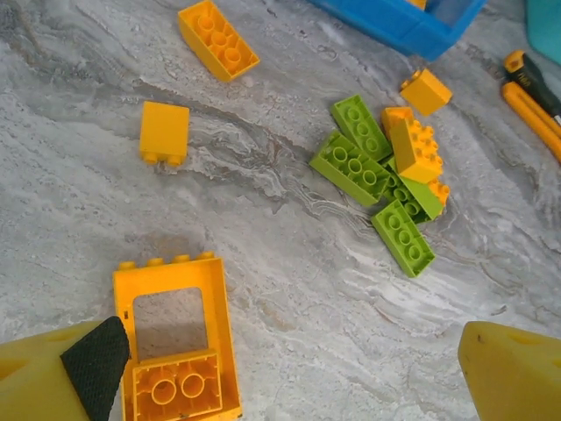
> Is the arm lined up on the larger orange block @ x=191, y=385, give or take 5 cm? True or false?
false
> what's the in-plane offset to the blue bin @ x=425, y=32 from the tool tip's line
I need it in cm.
That's 12.8 cm to the right and 8.5 cm up.
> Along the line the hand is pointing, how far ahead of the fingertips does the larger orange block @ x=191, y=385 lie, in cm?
6.7 cm ahead.
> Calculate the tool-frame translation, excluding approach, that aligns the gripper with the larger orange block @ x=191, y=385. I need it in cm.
To line the gripper up with the larger orange block @ x=191, y=385 in its own frame, it should move 5.7 cm to the left and 10.7 cm down.
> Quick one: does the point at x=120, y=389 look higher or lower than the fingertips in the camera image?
The point at x=120, y=389 is lower in the camera image.
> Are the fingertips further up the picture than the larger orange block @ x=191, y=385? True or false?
True.
